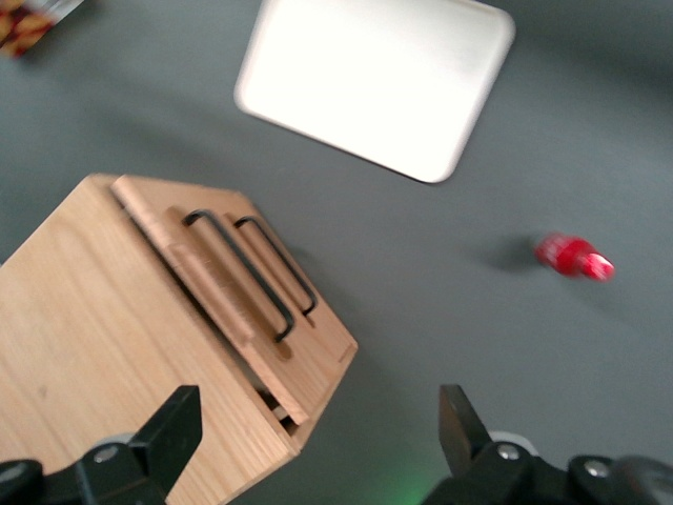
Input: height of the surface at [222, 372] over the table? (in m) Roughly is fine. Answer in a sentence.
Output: Its height is 0.35 meters.
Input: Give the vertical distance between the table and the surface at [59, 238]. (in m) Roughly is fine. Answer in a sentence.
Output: It's 0.34 meters up.
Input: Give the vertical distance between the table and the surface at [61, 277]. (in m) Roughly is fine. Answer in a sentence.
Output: It's 0.35 meters up.
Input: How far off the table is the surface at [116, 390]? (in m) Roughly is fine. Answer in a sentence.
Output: It's 0.35 meters up.
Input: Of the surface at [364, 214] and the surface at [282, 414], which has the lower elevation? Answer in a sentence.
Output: It's the surface at [364, 214].
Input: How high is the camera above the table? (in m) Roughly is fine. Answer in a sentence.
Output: It's 0.67 meters up.
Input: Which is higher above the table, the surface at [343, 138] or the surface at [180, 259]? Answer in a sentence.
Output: The surface at [180, 259] is higher.
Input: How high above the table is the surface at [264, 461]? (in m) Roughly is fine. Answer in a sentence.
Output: It's 0.35 meters up.
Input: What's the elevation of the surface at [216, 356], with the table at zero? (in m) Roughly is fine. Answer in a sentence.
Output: Its height is 0.35 meters.
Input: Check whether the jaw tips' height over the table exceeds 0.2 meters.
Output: Yep
